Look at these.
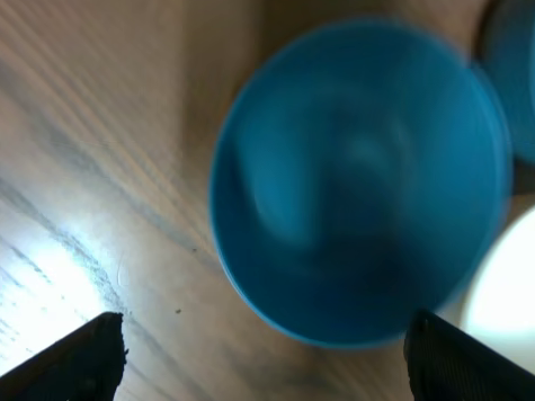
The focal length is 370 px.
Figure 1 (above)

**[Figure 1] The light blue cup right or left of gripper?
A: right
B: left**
A

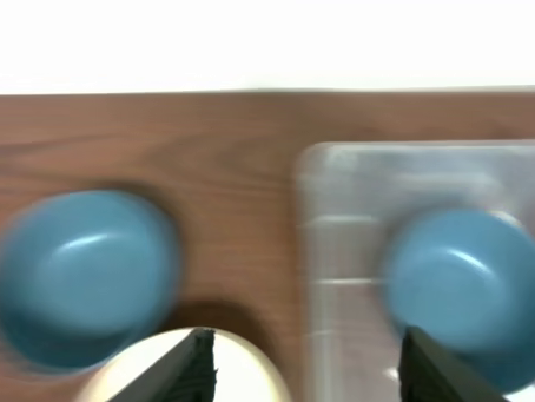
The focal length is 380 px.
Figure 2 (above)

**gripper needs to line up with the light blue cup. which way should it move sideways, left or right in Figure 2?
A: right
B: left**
A

